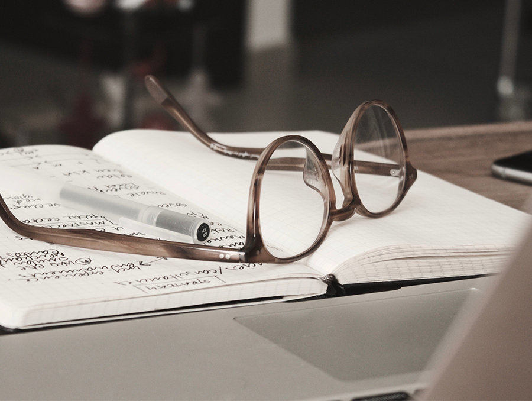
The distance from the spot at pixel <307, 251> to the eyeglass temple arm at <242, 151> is twelve centimetres.
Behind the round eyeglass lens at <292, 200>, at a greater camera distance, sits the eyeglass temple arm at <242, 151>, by eight centimetres.
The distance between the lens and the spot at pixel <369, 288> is thirty-eight centimetres.
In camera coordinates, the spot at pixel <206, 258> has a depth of thirty-seven centimetres.
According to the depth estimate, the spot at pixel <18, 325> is thirty-four centimetres from the camera.
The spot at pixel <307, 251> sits thirty-eight centimetres from the camera.
